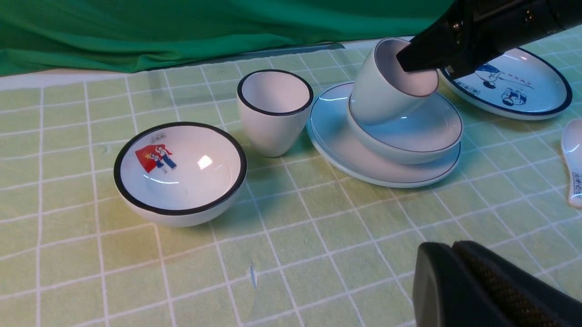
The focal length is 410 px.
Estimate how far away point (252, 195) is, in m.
0.41
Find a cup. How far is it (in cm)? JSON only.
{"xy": [273, 92], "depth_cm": 43.8}
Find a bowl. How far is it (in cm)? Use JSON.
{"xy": [180, 164], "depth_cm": 40.9}
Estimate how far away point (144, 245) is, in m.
0.36
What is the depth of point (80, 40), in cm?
51.2
